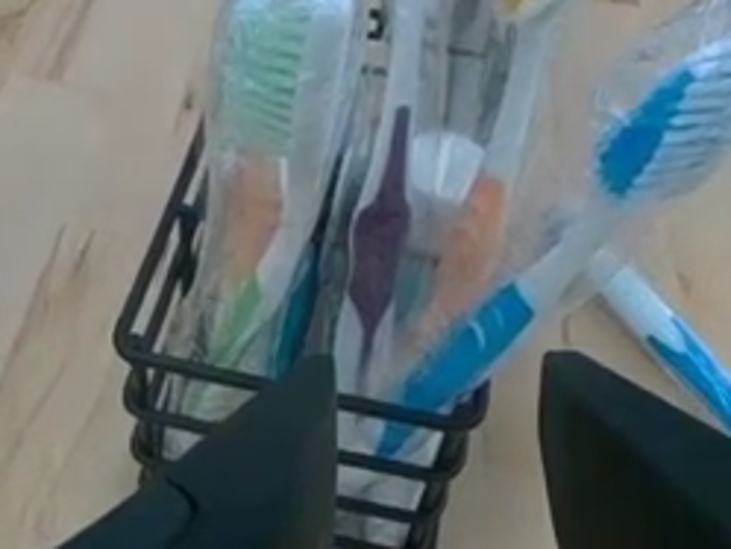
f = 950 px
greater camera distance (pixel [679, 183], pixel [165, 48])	pixel [165, 48]
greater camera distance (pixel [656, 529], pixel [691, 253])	pixel [691, 253]
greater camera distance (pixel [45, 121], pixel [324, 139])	pixel [45, 121]
